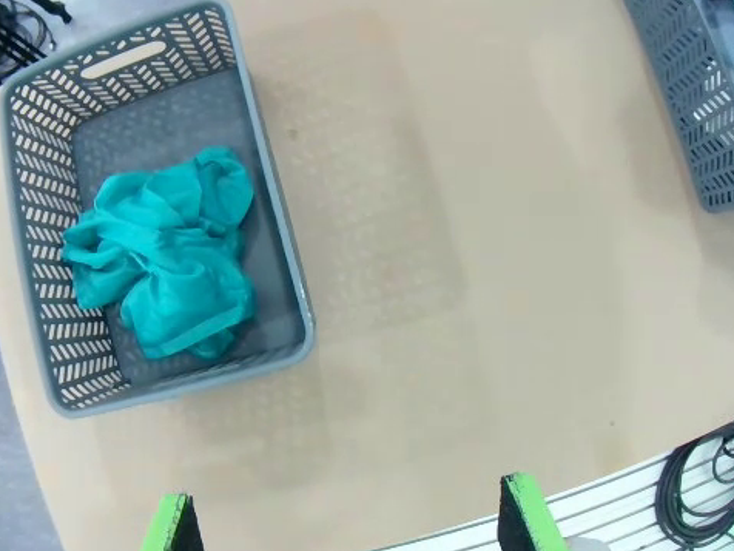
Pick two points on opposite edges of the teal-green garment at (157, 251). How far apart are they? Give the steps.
Physical size ≈ 16.3 cm
Edge pixels: (157, 171), (159, 358)
Apparent size = √((159 − 157)² + (358 − 171)²) = 187 px
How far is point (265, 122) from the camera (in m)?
0.52
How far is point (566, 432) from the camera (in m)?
0.50
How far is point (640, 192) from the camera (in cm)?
49.3
